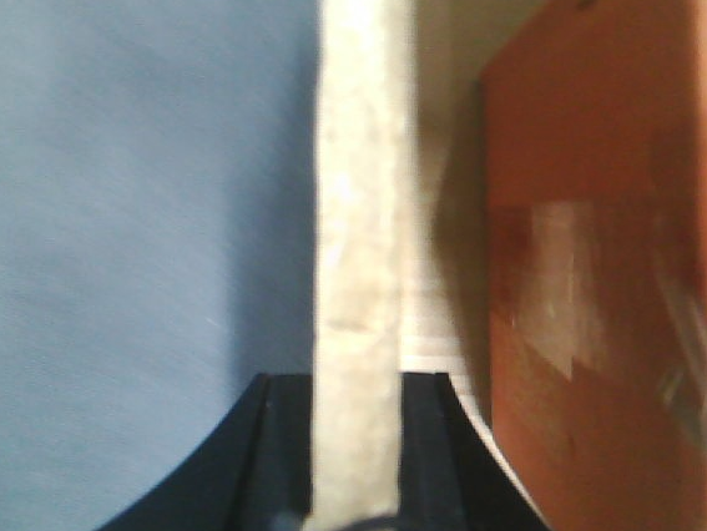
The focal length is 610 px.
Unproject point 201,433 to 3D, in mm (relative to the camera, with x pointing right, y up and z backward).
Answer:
(-63, -69, -257)

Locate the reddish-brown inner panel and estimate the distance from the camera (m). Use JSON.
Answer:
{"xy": [591, 279], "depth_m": 0.141}

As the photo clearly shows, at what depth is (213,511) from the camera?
7.3 cm

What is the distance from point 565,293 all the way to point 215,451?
0.104m

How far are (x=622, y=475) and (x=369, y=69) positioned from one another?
0.346ft

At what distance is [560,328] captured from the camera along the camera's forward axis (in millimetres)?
163

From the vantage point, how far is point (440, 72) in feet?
0.799

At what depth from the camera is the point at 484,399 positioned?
0.249 meters

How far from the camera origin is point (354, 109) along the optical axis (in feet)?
0.251

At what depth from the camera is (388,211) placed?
0.255 ft

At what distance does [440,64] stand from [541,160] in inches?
3.57

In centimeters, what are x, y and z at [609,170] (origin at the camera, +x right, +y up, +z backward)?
(5.3, 2.0, -12.9)

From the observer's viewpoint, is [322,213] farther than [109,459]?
No

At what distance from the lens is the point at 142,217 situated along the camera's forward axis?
0.258m

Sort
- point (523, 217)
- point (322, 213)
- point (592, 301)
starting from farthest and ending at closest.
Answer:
point (523, 217), point (592, 301), point (322, 213)

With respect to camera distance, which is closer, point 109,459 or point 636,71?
point 636,71

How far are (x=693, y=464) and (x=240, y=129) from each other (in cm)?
20.2

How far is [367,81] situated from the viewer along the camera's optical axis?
7.6 cm
